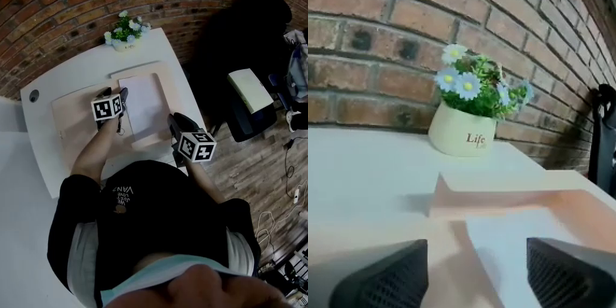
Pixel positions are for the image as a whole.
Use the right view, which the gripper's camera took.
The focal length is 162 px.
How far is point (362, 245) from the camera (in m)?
0.10
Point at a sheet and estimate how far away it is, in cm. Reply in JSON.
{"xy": [504, 271], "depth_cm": 12.0}
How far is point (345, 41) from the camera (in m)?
0.18
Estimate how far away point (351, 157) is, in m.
0.18
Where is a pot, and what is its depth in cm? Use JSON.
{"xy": [464, 128], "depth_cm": 26.0}
